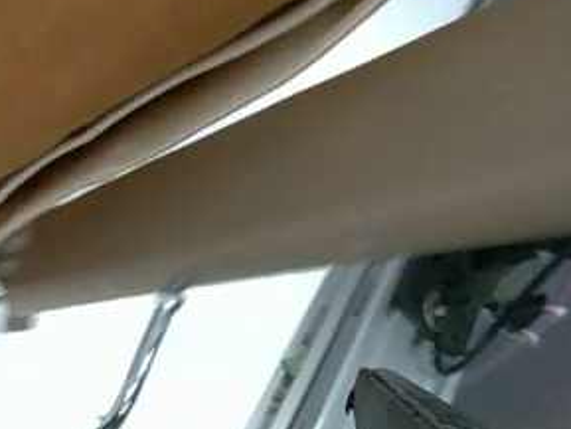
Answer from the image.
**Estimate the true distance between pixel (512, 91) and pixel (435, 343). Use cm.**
That's roughly 44.7 cm.

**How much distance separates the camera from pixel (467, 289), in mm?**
Roughly 552 mm.

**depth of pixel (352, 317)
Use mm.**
That's 494 mm.

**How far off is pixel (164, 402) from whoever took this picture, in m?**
I'd estimate 0.387 m.

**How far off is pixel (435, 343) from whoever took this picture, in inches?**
It's 20.9 in away.

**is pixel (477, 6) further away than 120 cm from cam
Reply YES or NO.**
NO

